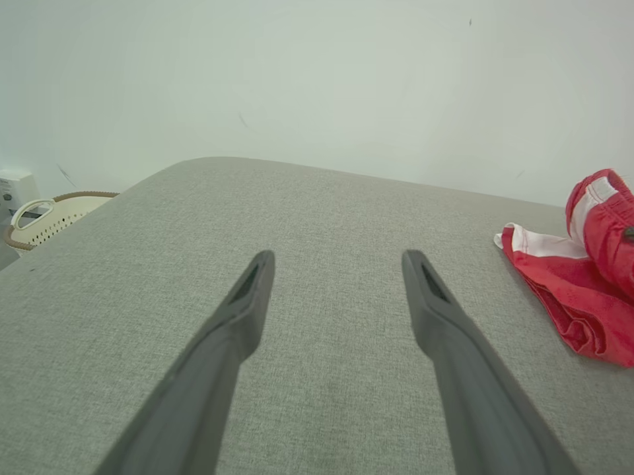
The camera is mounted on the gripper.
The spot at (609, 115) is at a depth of 0.537m.
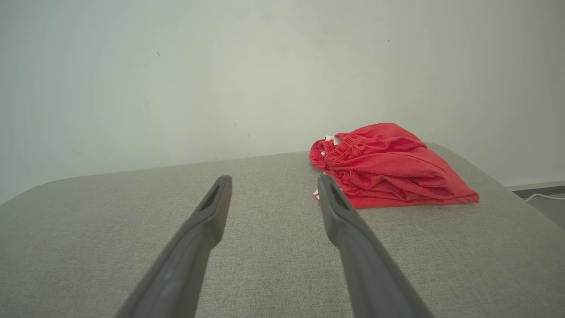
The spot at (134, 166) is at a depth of 0.667m.
